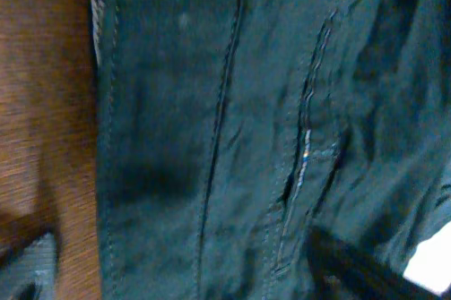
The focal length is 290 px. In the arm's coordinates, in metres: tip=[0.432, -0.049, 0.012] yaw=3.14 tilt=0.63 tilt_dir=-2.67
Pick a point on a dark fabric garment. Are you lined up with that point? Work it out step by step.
Dark fabric garment: at (293, 144)
Spot straight below the gripper: (146, 213)
Error right in the image ≈ 0.093 m
Error up in the image ≈ 0.018 m
Image right, in the arm's axes = (cos(yaw), sin(yaw)) = (cos(3.14), sin(3.14)) = (-1.000, 0.002)
Image up, in the arm's axes = (-sin(yaw), cos(yaw)) = (-0.002, -1.000)
Move = error right · image right + error up · image up = 0.093 · (-1.000, 0.002) + 0.018 · (-0.002, -1.000) = (-0.093, -0.018) m
Goal = tip + move = (0.432, -0.049) + (-0.093, -0.018) = (0.339, -0.067) m
Distance to move = √((-0.093)² + (-0.018)²) = 0.095 m
Lined up (within 0.02 m)? 0.095 ≥ 0.02, so no
